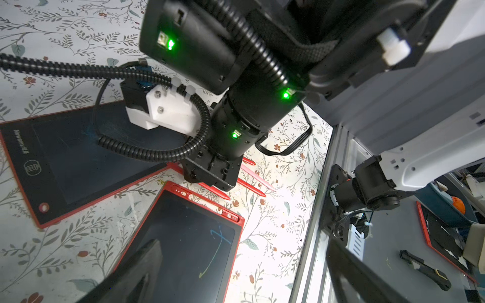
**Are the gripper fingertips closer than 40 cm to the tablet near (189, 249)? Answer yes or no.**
yes

